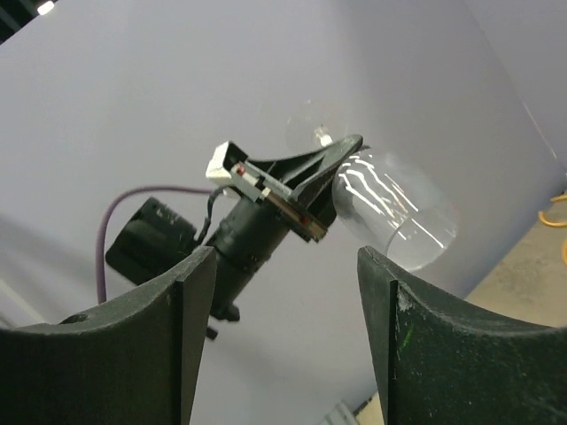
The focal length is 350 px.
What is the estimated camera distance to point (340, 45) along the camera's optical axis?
67.7 cm

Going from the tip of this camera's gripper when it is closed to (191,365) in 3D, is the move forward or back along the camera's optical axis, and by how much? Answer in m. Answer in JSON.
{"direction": "back", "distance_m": 0.036}

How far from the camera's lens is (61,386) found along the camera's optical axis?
5.4 cm

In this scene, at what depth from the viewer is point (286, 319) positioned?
0.68 meters

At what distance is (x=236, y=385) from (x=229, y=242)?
47.2 cm

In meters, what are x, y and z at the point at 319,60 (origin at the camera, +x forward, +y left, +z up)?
(0.672, -0.058, 0.304)

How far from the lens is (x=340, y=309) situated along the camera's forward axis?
2.317 feet

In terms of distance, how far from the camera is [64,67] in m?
0.59

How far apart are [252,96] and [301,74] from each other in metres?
0.10

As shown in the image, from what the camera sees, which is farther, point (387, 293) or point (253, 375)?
point (253, 375)

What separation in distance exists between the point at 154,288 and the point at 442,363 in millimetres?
75

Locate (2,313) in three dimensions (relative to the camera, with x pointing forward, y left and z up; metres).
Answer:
(0.606, 0.506, -0.170)

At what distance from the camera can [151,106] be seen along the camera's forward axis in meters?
0.62

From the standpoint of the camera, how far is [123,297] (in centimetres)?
9.1

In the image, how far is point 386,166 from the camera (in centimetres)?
27.6

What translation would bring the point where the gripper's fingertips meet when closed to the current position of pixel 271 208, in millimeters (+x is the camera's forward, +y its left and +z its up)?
(149, 14, 23)

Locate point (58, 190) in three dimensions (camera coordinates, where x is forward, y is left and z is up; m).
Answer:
(0.606, 0.407, 0.047)

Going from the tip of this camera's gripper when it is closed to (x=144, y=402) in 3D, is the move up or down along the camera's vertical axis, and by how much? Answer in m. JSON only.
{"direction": "down", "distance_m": 0.026}

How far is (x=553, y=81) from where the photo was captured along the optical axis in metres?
0.69

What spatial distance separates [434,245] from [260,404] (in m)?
0.58

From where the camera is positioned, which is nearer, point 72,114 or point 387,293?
point 387,293

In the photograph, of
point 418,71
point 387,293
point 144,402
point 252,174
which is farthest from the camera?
point 418,71

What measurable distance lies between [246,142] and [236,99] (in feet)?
0.27

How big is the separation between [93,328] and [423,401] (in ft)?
0.24

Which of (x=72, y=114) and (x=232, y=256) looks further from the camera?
(x=72, y=114)

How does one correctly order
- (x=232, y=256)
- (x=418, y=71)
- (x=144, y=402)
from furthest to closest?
1. (x=418, y=71)
2. (x=232, y=256)
3. (x=144, y=402)

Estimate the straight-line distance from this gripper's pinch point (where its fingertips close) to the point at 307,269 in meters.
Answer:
0.54
